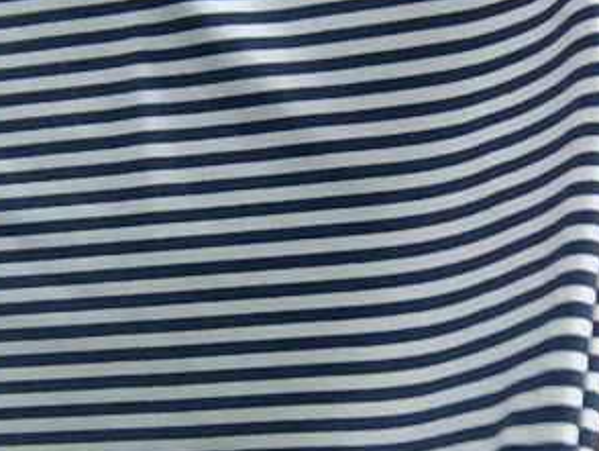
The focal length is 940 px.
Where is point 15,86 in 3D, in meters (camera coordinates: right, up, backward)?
(-0.068, 0.033, -0.238)

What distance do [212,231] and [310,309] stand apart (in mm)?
29

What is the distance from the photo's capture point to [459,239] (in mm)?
203

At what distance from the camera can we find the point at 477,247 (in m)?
0.200

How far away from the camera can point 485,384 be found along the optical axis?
0.188 meters

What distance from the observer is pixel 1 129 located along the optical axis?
237mm

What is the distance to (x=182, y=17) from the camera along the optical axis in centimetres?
22.7

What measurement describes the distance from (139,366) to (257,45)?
3.06 inches

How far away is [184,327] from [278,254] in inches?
1.05

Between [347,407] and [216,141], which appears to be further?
[216,141]

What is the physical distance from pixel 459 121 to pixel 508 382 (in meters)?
0.061

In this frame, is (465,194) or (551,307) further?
(465,194)

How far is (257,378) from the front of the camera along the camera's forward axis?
207 mm

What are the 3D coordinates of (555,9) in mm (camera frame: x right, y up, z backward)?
(56, 48, -207)

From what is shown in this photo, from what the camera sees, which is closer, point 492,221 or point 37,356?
point 492,221

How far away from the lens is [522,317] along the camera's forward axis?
0.618ft

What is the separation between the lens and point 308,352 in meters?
0.206

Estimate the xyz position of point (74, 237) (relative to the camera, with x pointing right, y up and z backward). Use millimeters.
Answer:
(-52, -3, -226)

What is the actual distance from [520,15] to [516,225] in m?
0.049

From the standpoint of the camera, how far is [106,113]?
23.0 centimetres

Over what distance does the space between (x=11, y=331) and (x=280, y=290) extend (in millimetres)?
64
